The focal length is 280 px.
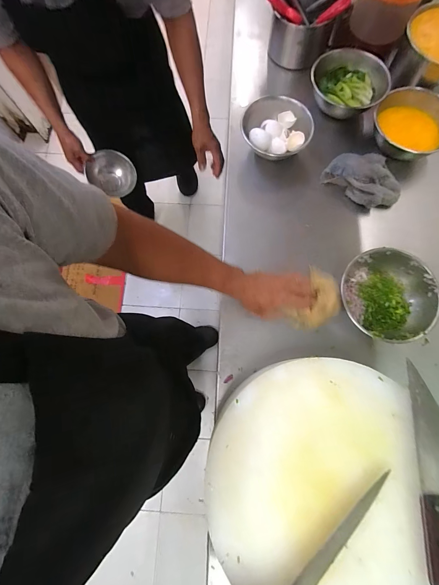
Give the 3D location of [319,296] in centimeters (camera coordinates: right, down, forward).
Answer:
(19.7, 0.9, 54.9)

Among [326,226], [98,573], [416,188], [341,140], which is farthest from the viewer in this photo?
[98,573]

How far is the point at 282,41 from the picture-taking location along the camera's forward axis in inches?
27.31

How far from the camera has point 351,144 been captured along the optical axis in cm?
72.3

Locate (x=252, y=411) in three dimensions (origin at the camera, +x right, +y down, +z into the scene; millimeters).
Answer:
(51, 183, 427)

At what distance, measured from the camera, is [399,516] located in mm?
382

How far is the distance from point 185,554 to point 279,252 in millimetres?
1410

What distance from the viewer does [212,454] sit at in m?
0.411

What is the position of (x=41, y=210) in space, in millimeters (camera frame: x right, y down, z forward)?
(-137, -63, 214)

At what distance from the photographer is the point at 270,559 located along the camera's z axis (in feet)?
1.198

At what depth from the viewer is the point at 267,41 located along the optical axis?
724 mm

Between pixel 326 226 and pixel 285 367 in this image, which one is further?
pixel 326 226

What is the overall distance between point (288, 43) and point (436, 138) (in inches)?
16.54

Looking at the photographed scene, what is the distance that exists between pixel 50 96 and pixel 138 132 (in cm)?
31.7

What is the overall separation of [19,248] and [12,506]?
16.6 centimetres

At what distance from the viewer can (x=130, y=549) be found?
1.263 metres

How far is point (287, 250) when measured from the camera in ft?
1.952

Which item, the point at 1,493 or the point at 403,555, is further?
the point at 403,555

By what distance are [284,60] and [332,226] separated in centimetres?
49.5

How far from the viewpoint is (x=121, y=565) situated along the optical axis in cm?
121.7

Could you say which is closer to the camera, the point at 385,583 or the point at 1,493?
the point at 1,493

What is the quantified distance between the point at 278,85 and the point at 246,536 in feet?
3.289

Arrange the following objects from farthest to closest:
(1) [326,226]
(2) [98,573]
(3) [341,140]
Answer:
(2) [98,573]
(3) [341,140]
(1) [326,226]
